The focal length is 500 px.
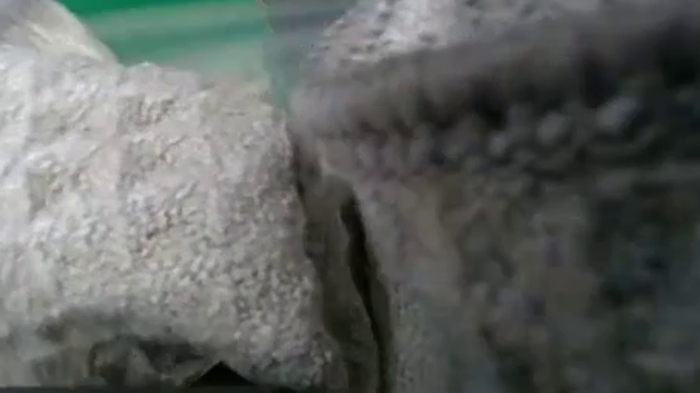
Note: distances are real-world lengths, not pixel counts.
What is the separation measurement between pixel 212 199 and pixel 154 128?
14mm

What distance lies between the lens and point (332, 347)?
6.4 centimetres

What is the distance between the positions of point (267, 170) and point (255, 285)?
16mm

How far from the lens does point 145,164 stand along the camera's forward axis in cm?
6.8

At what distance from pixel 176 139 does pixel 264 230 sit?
0.02m

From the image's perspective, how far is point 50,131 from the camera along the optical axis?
0.228 ft

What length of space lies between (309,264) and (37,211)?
0.04m

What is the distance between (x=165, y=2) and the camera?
0.915ft

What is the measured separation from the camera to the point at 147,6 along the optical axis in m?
0.27

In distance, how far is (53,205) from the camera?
65 mm

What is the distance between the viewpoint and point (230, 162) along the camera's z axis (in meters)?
0.07

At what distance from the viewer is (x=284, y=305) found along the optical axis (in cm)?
6.3

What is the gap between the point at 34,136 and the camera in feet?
0.23

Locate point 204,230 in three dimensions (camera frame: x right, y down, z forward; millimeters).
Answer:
(-19, 4, 64)

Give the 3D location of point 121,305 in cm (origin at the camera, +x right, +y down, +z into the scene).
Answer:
(-2.9, 1.4, 6.1)

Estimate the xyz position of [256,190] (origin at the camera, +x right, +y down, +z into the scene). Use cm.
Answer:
(-1.3, -0.1, 6.7)
